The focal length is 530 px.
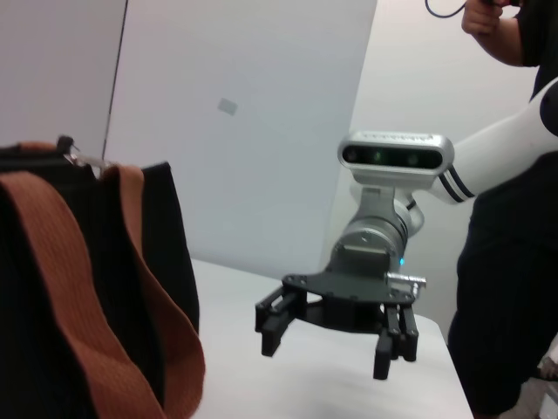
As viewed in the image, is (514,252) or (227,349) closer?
(227,349)

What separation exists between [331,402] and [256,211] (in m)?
0.42

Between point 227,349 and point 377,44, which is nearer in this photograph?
point 227,349

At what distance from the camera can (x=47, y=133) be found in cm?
74.7

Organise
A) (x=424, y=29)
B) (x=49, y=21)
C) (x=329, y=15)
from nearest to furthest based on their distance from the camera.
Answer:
(x=49, y=21) → (x=329, y=15) → (x=424, y=29)

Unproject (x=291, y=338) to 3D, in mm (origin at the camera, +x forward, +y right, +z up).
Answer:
(657, 23, -156)

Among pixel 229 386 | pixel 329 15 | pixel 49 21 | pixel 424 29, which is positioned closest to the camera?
pixel 229 386

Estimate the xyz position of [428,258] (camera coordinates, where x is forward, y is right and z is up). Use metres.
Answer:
(2.106, 0.613, -0.186)

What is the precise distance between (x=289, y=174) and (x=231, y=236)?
14.5 cm

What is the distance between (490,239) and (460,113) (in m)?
1.08

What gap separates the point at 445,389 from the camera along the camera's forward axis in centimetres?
60.2

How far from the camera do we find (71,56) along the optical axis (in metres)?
0.76

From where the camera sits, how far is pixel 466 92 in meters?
1.87

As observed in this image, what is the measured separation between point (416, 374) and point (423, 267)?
1.55 meters

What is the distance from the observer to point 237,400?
19.30 inches

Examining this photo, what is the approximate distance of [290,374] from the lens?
561 mm

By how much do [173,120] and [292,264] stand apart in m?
0.32

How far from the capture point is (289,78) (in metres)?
0.85

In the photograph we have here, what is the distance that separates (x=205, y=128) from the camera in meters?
0.88

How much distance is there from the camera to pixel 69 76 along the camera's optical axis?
76.5 cm

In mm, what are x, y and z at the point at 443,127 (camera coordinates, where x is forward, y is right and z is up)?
(1901, 605, 302)

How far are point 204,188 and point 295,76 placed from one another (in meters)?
0.24

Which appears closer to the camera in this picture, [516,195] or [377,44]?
[516,195]
